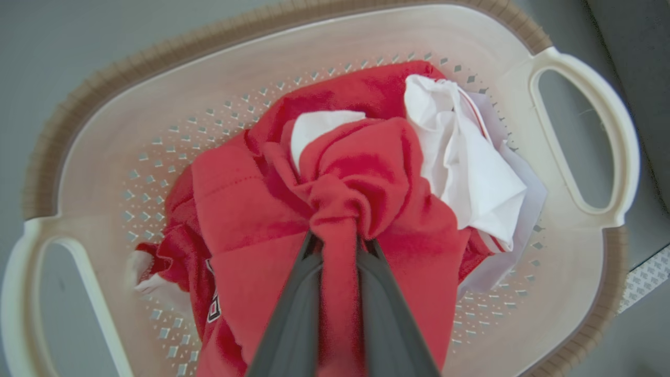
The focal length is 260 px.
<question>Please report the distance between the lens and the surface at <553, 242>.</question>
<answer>roughly 17.2 cm</answer>
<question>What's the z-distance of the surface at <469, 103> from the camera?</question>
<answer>roughly 18.0 cm</answer>
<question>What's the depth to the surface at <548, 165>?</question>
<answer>roughly 16.5 cm</answer>
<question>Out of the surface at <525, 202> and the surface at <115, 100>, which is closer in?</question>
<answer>the surface at <115, 100></answer>
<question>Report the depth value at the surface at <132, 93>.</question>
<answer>roughly 13.0 cm</answer>
